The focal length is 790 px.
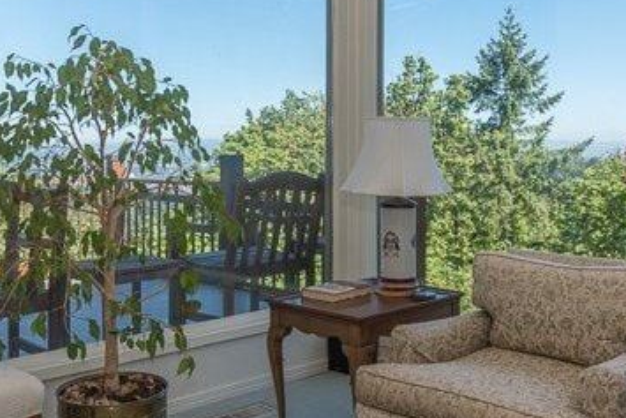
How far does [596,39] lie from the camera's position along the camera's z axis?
3347 millimetres

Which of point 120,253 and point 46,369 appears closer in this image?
point 120,253

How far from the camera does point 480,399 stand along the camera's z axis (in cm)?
228

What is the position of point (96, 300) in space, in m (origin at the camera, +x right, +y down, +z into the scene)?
(-0.93, 0.39, 3.38)

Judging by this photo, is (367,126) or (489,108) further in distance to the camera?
(489,108)

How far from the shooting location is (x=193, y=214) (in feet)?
11.7

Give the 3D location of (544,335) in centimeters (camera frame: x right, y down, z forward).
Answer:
(78, 43, 271)

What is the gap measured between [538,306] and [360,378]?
2.20 feet

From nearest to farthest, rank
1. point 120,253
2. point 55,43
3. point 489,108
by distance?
point 120,253 < point 55,43 < point 489,108

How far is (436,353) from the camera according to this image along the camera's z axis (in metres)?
2.74

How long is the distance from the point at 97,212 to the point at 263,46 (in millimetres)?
1553

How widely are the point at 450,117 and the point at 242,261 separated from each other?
1271 millimetres

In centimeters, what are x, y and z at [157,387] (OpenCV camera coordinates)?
(-54, 62, 279)

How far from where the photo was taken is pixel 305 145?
4.16 metres

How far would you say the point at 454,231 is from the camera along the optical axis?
13.1 feet

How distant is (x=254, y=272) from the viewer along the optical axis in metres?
3.99

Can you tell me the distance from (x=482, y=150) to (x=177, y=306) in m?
1.64

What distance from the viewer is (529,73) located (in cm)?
362

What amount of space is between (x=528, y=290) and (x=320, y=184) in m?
1.70

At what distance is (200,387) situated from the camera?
3.70m

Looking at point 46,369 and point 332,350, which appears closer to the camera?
point 46,369

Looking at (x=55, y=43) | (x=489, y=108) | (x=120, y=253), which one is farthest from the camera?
(x=489, y=108)

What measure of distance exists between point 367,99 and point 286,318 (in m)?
1.63
